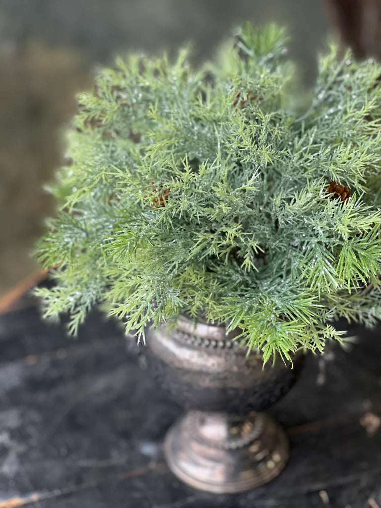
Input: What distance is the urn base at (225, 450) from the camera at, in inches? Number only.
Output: 26.8
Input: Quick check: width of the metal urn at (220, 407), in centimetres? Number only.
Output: 14.6
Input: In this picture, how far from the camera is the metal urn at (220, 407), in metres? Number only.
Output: 0.617
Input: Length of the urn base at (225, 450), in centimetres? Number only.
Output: 10.6
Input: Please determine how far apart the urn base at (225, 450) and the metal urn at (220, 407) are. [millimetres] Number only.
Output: 81
